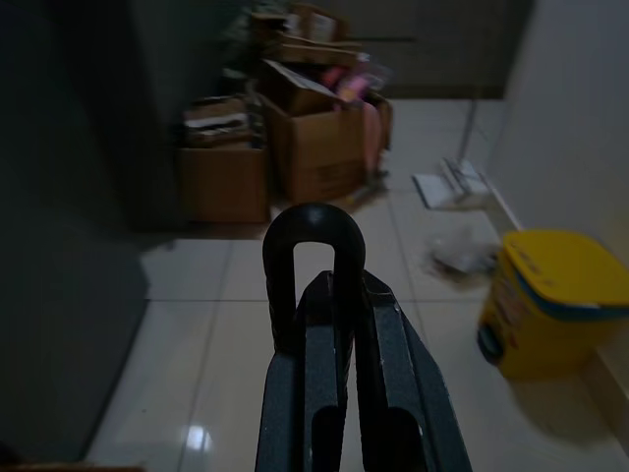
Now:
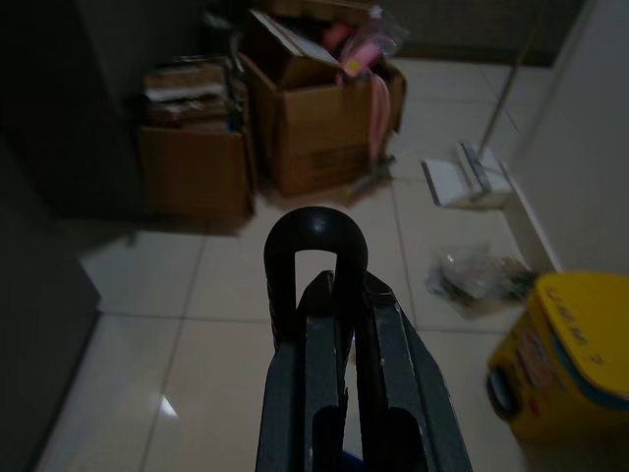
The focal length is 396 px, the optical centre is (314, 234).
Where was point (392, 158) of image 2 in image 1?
[386, 173]
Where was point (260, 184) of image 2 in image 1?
[276, 198]
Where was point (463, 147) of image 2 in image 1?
[445, 161]
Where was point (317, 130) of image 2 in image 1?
[322, 148]
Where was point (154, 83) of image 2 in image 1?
[192, 114]
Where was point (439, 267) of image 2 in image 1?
[431, 252]
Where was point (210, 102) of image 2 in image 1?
[236, 126]
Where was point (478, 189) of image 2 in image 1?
[460, 191]
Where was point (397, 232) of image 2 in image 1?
[394, 230]
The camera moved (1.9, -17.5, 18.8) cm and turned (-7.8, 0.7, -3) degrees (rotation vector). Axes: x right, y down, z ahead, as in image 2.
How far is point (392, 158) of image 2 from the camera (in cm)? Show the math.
Match in image 1: (386, 173)
Lens distortion: small
With the camera's turn undone = (386, 173) rotated by (7.8, -0.7, 3) degrees = (388, 120)
Shift in y = 120 − 158 = -38 px
Pixels from centre = 120 − 234 = -114 px
Depth = (focal length × move down − pixels from centre × move ahead) ÷ shift = (396 × (-17.5) − (-114) × 18.8) ÷ (-38) = (-6930 − (-2143.2)) ÷ (-38) = -4786.8 ÷ (-38) = 126.0 cm
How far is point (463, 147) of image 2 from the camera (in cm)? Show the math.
Match in image 1: (445, 161)
Lens distortion: small
With the camera's turn undone = (445, 161) rotated by (7.8, -0.7, 3) degrees = (449, 111)
Shift in y = 111 − 147 = -36 px
Pixels from centre = 111 − 234 = -123 px
Depth = (focal length × move down − pixels from centre × move ahead) ÷ shift = (396 × (-17.5) − (-123) × 18.8) ÷ (-36) = (-6930 − (-2312.4)) ÷ (-36) = -4617.6 ÷ (-36) = 128.3 cm
